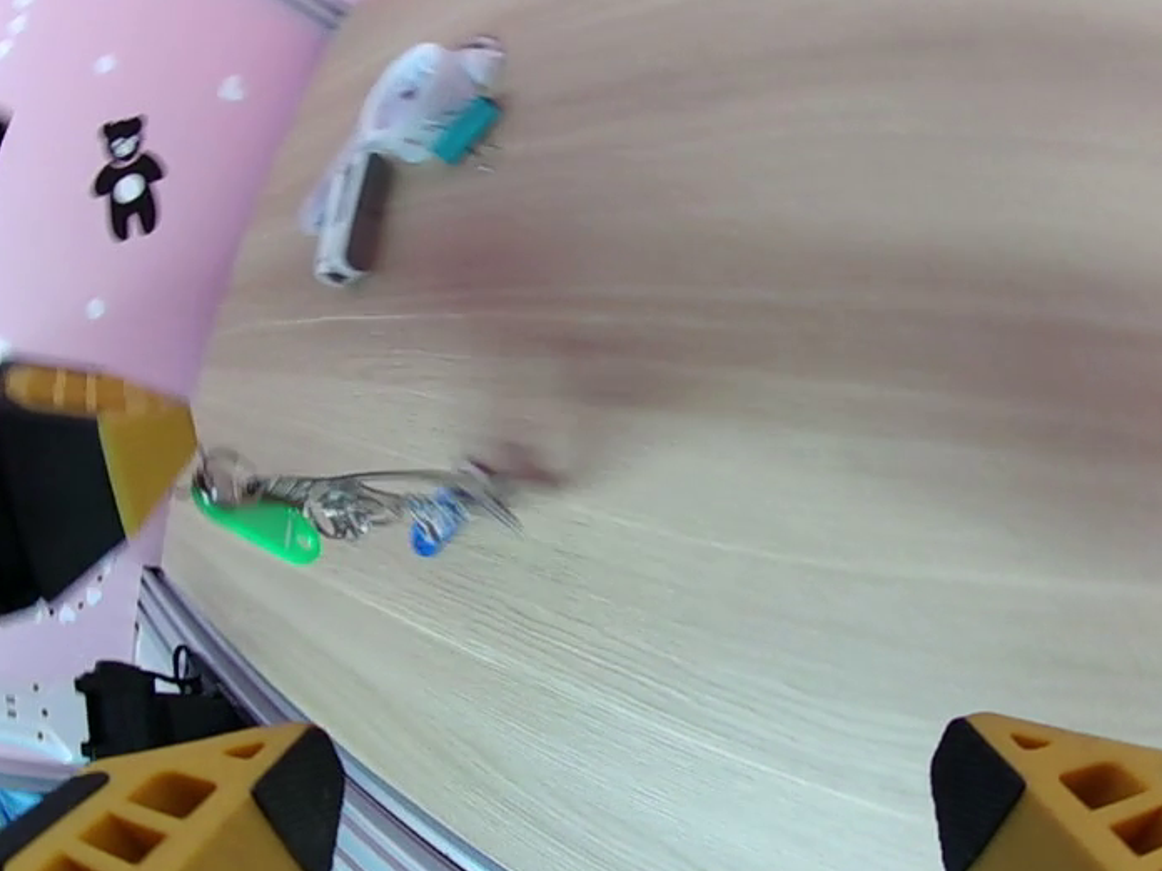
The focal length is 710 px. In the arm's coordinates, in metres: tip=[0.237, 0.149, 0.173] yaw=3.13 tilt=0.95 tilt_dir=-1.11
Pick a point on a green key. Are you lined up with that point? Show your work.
Green key: pixel (262, 529)
Where the gripper would land if it went straight down: (892, 690)
Offset right in the image ≈ -0.156 m
Offset up in the image ≈ 0.052 m
Image right, in the arm's axes = (cos(yaw), sin(yaw)) = (cos(3.13), sin(3.13)) = (-1.000, 0.012)
Image up, in the arm's axes = (-sin(yaw), cos(yaw)) = (-0.012, -1.000)
Move = offset right × image right + offset up × image up = -0.156 × (-1.000, 0.012) + 0.052 × (-0.012, -1.000) = (0.155, -0.054) m
Goal = tip + move = (0.237, 0.149) + (0.155, -0.054) = (0.392, 0.095) m
Distance to move = √(0.155² + (-0.054)²) = 0.164 m
Lined up (within 0.02 m)? 0.164 ≥ 0.02, so no
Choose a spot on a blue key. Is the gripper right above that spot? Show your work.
Blue key: pixel (434, 531)
Where the gripper would land if it went straight down: (892, 690)
Offset right in the image ≈ -0.229 m
Offset up in the image ≈ 0.082 m
Image right, in the arm's axes = (cos(yaw), sin(yaw)) = (cos(3.13), sin(3.13)) = (-1.000, 0.012)
Image up, in the arm's axes = (-sin(yaw), cos(yaw)) = (-0.012, -1.000)
Move = offset right × image right + offset up × image up = -0.229 × (-1.000, 0.012) + 0.082 × (-0.012, -1.000) = (0.228, -0.085) m
Goal = tip + move = (0.237, 0.149) + (0.228, -0.085) = (0.465, 0.064) m
Distance to move = √(0.228² + (-0.085)²) = 0.243 m
Lined up (within 0.02 m)? 0.243 ≥ 0.02, so no
